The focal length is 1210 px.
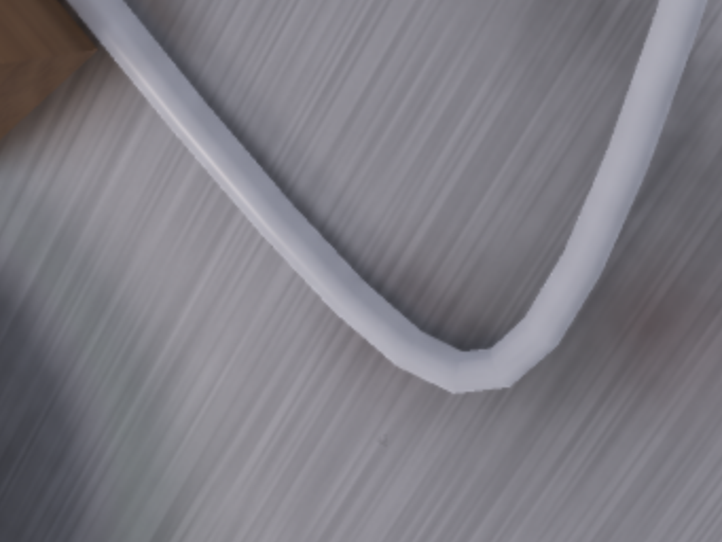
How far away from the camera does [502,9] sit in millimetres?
171

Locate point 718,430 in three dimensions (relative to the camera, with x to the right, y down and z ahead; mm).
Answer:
(54, 24, 179)

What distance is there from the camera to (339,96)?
179mm

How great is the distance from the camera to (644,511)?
185 mm

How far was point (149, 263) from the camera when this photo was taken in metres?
0.19

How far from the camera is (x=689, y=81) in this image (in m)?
0.17

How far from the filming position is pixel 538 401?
18.4 centimetres

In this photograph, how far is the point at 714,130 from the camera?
0.17 metres

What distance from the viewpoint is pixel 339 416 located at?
191mm

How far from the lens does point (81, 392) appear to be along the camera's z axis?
19.8 cm
